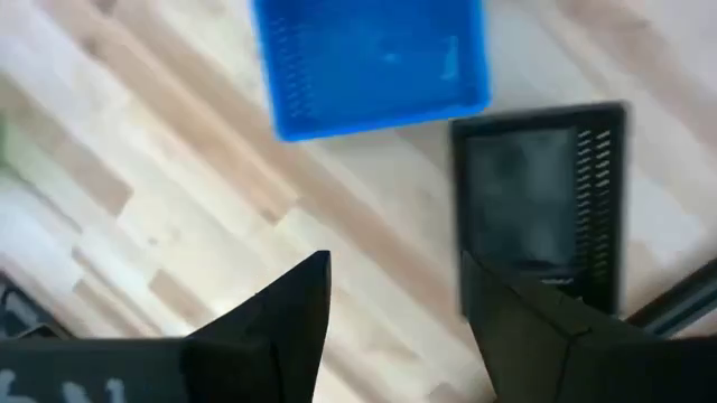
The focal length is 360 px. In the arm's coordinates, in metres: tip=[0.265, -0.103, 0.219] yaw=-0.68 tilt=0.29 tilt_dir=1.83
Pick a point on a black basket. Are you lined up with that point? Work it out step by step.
Black basket: pixel (543, 207)
Spot straight below the gripper: (436, 176)
Error right in the image ≈ 0.087 m
Error up in the image ≈ -0.020 m
Image right, in the arm's axes = (cos(yaw), sin(yaw)) = (cos(-0.68), sin(-0.68)) = (0.778, -0.629)
Image up, in the arm's axes = (-sin(yaw), cos(yaw)) = (0.629, 0.778)
Move = error right × image right + error up × image up = 0.087 × (0.778, -0.629) + (-0.020) × (0.629, 0.778) = (0.055, -0.070) m
New position = tip + move = (0.265, -0.103) + (0.055, -0.070) = (0.320, -0.173) m
Distance to move = √(0.055² + (-0.070)²) = 0.089 m
Lined up (within 0.02 m)? 0.089 ≥ 0.02, so no
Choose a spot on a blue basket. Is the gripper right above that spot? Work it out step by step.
Blue basket: pixel (370, 56)
Spot straight below the gripper: (436, 176)
Error right in the image ≈ -0.059 m
Error up in the image ≈ 0.104 m
Image right, in the arm's axes = (cos(yaw), sin(yaw)) = (cos(-0.68), sin(-0.68)) = (0.778, -0.629)
Image up, in the arm's axes = (-sin(yaw), cos(yaw)) = (0.629, 0.778)
Move = error right × image right + error up × image up = -0.059 × (0.778, -0.629) + 0.104 × (0.629, 0.778) = (0.020, 0.118) m
New position = tip + move = (0.265, -0.103) + (0.020, 0.118) = (0.285, 0.015) m
Distance to move = √(0.020² + 0.118²) = 0.120 m
Lined up (within 0.02 m)? 0.120 ≥ 0.02, so no
